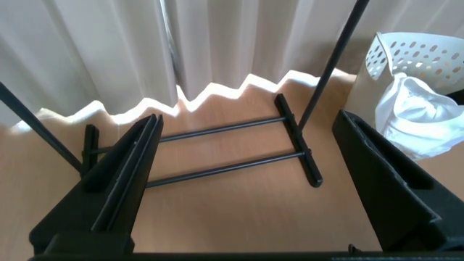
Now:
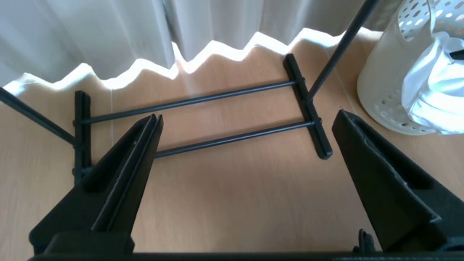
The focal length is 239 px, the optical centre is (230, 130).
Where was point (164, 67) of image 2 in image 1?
[167, 106]
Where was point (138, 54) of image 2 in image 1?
[146, 93]
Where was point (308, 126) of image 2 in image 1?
[299, 156]
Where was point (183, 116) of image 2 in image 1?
[184, 148]
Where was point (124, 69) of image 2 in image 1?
[131, 106]
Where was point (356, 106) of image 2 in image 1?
hidden
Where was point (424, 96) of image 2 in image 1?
[392, 123]
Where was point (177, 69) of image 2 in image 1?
[180, 107]
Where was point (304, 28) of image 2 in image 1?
[290, 70]
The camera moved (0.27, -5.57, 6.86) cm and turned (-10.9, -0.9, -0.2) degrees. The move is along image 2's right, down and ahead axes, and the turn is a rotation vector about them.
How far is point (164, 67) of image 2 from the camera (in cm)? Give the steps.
Match in image 1: (167, 106)
Lens distortion: small
Corrected for the turn = (167, 106) rotated by (10.9, 0.9, 0.2) degrees = (169, 59)
Parallax in y = 59 - 67 = -8 px, too small to triangulate
Depth by eye: about 84.7 cm
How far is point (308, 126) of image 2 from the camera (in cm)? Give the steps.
Match in image 1: (299, 156)
Lens distortion: small
Corrected for the turn = (299, 156) rotated by (10.9, 0.9, 0.2) degrees = (303, 111)
Parallax in y = 111 - 126 = -15 px
Pixels from centre = 111 - 130 = -19 px
Depth = (focal length * move down - pixels from centre * move ahead) / parallax = (239 * (-5.57) - (-19) * 6.86) / (-15) = (-1331.23 - (-130.34)) / (-15) = -1200.89 / (-15) = 80.1 cm
